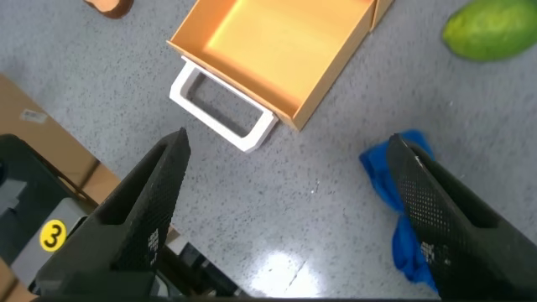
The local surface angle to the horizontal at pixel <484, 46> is 72°.
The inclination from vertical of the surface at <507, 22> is 68°.
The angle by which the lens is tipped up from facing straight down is 18°.
